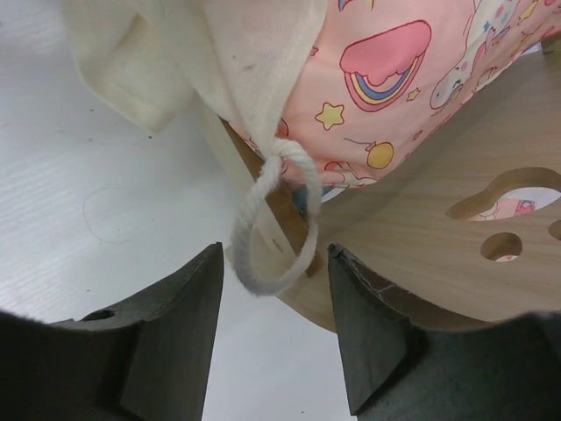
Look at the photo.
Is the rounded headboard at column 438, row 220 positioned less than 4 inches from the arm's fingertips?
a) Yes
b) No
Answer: a
